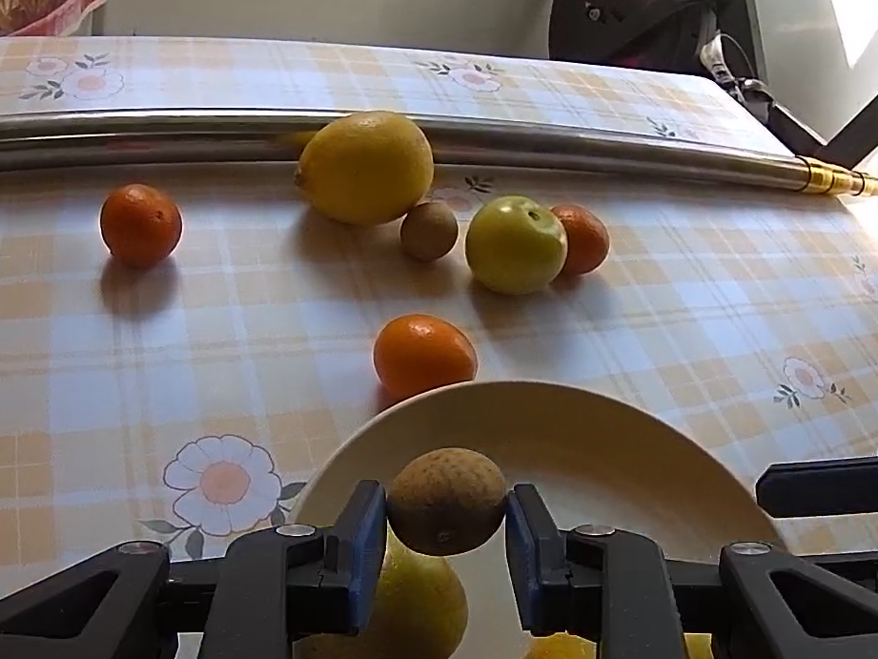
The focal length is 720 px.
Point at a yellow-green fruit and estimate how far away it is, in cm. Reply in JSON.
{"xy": [367, 165], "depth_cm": 31.3}
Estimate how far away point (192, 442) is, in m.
0.238
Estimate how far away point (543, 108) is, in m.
0.500
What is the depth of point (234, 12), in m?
1.322
